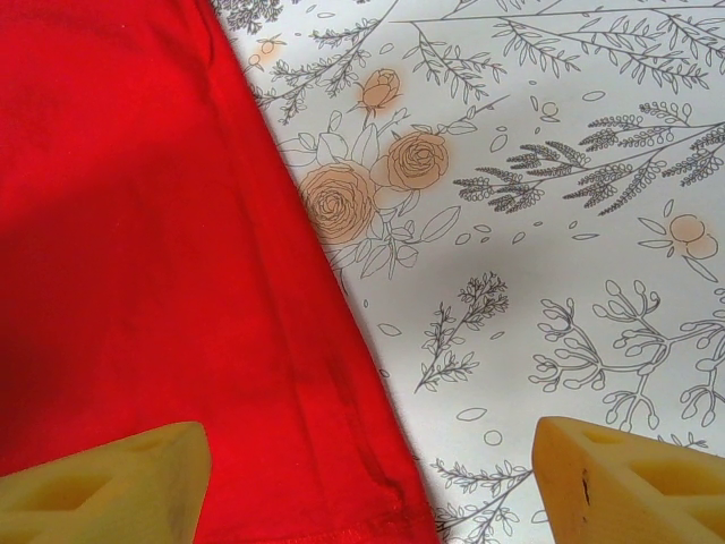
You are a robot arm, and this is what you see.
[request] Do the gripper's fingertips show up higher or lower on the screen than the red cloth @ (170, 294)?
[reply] lower
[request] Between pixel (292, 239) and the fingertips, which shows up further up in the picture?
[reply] pixel (292, 239)
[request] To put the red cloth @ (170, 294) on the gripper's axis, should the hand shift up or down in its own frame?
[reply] down
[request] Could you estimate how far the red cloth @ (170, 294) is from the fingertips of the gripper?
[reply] 15.5 cm
